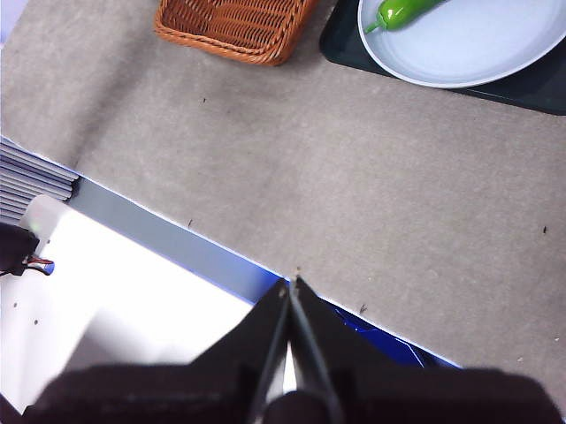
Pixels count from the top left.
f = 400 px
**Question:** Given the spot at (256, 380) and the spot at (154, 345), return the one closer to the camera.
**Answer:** spot at (256, 380)

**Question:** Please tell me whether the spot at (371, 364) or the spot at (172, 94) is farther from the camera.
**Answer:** spot at (172, 94)

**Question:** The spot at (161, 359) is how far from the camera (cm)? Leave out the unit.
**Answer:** 43.0

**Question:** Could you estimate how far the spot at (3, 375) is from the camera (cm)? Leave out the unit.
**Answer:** 51.1

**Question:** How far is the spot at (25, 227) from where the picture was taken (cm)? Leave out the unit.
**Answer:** 56.6

